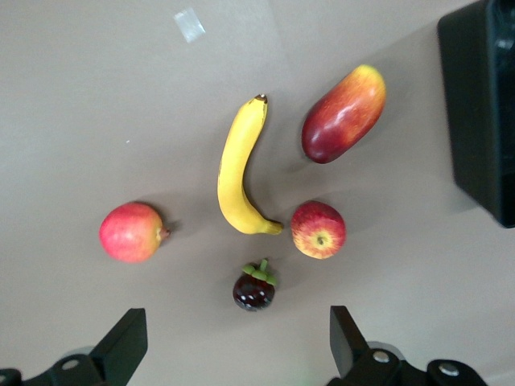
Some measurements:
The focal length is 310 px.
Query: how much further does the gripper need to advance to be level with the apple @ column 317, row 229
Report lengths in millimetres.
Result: Approximately 226 mm.
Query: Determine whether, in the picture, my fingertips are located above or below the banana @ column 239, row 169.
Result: Below.
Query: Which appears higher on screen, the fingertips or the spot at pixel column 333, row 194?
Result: The spot at pixel column 333, row 194.
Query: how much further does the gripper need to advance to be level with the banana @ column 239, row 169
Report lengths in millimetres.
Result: Approximately 231 mm.
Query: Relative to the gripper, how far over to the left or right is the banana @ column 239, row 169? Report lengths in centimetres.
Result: Left: 1.6 cm.
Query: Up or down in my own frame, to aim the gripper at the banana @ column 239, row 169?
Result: Up.
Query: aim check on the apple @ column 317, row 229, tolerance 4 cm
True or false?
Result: False.
